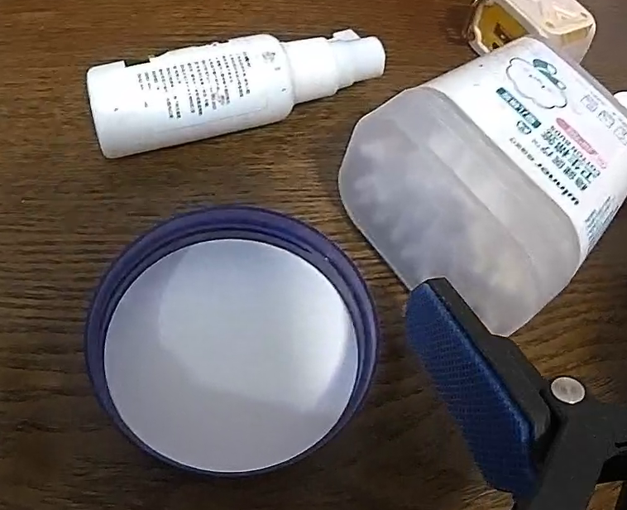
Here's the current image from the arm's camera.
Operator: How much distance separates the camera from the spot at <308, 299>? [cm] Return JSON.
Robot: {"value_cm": 13.4}
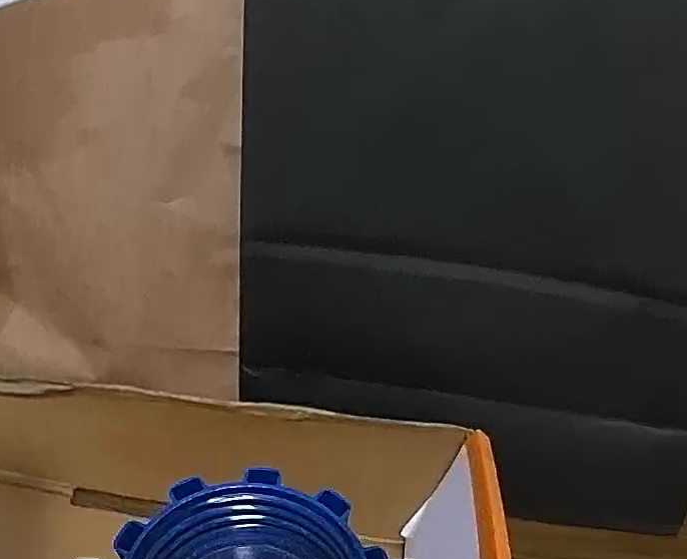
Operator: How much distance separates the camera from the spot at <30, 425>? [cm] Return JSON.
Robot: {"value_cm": 26.8}
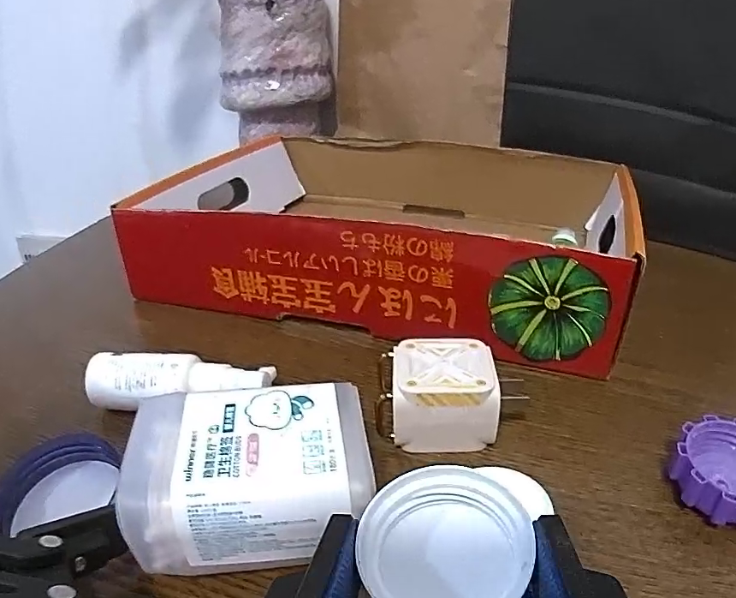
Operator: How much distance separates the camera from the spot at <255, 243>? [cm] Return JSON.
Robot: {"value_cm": 29.0}
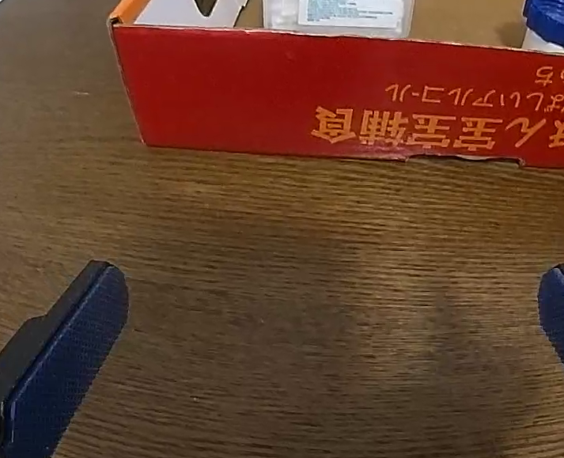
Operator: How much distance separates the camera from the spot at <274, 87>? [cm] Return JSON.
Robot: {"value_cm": 19.6}
